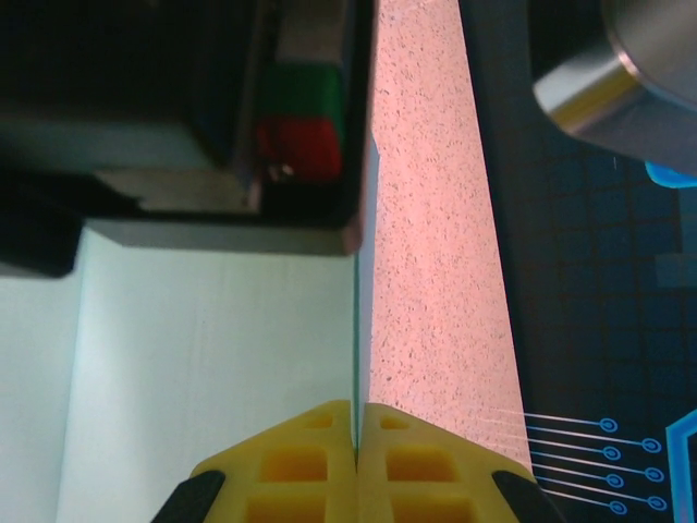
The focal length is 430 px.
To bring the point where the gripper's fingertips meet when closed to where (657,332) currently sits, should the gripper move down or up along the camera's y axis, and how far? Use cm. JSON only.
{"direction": "down", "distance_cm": 3.4}

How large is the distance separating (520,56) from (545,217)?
0.171 m

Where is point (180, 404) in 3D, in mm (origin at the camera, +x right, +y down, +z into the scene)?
(-60, 49, 150)

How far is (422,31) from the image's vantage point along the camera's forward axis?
14.15 inches

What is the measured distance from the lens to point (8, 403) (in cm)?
13.0

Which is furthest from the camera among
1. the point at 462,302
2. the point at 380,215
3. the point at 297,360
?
the point at 462,302

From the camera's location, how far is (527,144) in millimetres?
458

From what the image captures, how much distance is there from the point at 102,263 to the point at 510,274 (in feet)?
1.476

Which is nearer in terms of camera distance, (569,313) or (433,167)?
(433,167)

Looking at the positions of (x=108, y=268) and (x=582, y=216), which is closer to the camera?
(x=108, y=268)

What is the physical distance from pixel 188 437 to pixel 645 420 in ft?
1.649

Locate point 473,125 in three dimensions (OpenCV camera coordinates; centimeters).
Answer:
(12.7, -14.4, 43.7)

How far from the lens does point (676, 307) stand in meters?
0.419

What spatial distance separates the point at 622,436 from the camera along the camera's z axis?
47.8cm

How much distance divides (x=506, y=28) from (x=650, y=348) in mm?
365

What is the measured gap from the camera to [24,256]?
1.29 inches

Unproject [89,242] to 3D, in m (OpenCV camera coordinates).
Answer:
(-0.092, -0.008, 0.149)

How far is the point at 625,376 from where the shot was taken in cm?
46.1

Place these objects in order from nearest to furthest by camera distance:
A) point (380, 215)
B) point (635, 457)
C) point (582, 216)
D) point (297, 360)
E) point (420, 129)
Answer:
point (297, 360)
point (380, 215)
point (420, 129)
point (582, 216)
point (635, 457)

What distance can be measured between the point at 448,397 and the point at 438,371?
29mm

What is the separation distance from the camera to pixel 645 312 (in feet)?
1.429

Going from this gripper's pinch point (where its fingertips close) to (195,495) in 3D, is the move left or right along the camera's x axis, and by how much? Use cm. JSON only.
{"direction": "left", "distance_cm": 2.3}

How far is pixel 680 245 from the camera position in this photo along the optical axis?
40.5 cm

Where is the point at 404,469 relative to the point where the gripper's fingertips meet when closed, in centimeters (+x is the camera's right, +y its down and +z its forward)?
(0.8, 0.0, -2.1)

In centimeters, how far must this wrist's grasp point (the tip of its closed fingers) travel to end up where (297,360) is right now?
5.2

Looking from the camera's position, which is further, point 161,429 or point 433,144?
point 433,144

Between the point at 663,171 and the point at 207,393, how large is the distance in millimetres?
445
